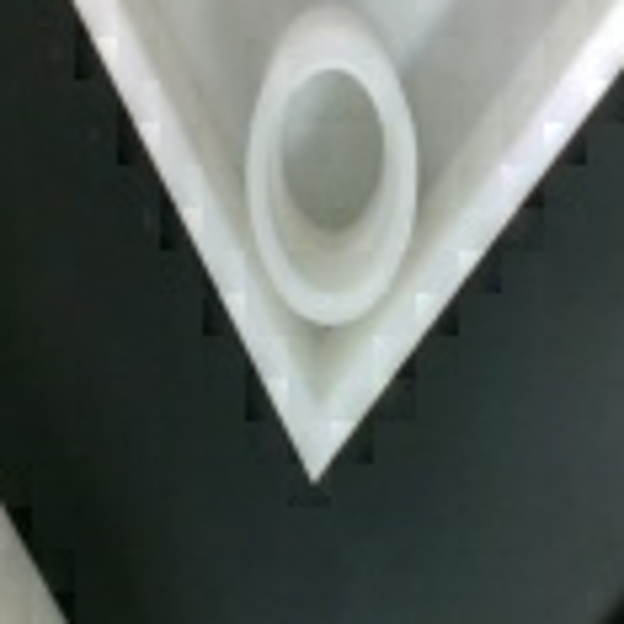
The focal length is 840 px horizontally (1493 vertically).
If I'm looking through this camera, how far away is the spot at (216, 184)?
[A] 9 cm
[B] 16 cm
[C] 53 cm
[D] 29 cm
[B]
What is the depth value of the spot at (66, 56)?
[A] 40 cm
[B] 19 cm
[B]
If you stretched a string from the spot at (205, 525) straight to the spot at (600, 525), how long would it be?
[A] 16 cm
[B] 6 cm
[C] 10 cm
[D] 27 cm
[C]
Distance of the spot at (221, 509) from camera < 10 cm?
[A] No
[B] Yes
[A]
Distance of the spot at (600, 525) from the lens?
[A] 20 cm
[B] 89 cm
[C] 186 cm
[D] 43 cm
[A]
